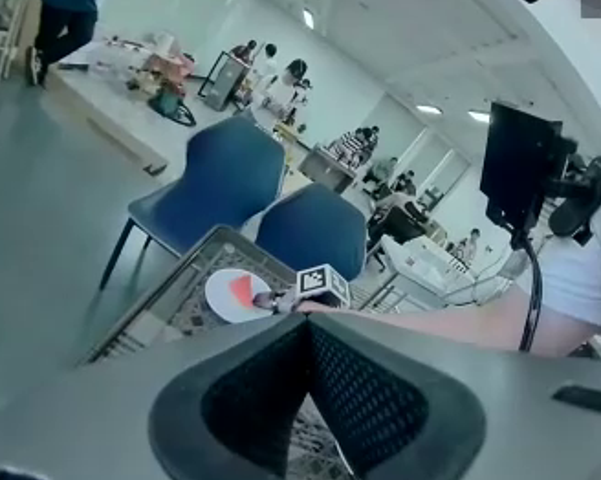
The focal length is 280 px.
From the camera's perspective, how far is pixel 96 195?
136.8 centimetres

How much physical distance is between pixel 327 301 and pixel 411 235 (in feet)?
10.216

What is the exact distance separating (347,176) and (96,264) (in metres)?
3.987

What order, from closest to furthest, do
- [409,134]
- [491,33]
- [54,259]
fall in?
[54,259], [491,33], [409,134]

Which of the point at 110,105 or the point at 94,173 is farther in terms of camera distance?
the point at 110,105

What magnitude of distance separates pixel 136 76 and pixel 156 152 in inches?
72.41

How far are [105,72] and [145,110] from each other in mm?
877

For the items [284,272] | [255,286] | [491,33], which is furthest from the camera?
[491,33]

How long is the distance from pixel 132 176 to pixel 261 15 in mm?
5235

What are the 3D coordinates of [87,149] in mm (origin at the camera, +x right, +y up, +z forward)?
(-1466, 552, 1534)

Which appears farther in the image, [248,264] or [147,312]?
[248,264]

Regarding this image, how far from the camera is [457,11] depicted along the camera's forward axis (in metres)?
1.894

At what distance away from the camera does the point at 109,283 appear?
110.8 cm

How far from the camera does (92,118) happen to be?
192.1 cm

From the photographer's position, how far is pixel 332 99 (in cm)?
530.2

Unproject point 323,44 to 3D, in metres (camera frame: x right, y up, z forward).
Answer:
(0.494, 4.030, 4.804)

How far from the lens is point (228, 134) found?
3.634 feet

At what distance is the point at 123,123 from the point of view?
2454 millimetres

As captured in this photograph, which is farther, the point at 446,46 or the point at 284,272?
the point at 446,46

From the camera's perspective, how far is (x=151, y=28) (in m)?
3.249

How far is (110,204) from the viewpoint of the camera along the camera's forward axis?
140.8cm

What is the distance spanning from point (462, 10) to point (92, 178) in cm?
338.2

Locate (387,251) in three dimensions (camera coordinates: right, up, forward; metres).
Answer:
(0.709, -0.111, 2.235)
